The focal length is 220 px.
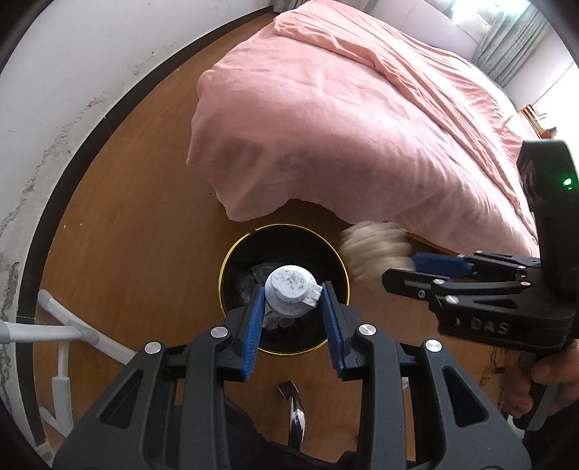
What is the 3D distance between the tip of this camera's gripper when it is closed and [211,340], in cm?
6.7

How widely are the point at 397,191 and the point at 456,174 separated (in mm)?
143

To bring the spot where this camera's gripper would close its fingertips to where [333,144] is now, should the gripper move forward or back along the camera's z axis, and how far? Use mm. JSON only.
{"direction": "forward", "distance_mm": 145}

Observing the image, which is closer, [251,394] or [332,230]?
[251,394]

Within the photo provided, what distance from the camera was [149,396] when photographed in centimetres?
4.1

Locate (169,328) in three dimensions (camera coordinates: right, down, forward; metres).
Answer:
(-0.309, 0.241, 0.474)

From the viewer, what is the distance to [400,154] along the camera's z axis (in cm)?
29.6

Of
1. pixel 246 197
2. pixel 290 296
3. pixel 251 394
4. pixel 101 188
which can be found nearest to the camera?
pixel 290 296

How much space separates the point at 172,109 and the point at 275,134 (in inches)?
28.84

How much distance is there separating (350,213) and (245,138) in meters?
0.240

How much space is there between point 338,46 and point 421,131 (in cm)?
32.3

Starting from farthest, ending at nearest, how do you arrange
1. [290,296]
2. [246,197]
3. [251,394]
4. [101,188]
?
[101,188], [251,394], [246,197], [290,296]

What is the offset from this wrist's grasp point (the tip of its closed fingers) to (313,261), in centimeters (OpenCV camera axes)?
(5.1, 2.4, 35.2)

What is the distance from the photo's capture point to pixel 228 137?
283 millimetres

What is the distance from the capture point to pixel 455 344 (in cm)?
68.1

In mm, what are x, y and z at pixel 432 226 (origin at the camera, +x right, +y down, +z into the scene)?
(333, -19, 443)

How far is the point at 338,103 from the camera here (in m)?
0.300

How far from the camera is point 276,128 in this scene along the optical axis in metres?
0.270

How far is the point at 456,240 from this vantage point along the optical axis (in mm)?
463

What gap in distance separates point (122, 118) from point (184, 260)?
683 millimetres

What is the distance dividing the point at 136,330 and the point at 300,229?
1.636ft

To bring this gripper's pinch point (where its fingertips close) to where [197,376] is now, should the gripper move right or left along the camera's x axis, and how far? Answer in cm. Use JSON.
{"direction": "left", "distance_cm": 2.8}

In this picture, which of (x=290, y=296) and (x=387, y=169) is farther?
(x=387, y=169)

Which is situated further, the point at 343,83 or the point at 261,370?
the point at 261,370

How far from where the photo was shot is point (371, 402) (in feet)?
0.149

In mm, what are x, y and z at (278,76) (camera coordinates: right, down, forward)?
(-19, -258, 296)

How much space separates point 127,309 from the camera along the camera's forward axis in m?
0.453
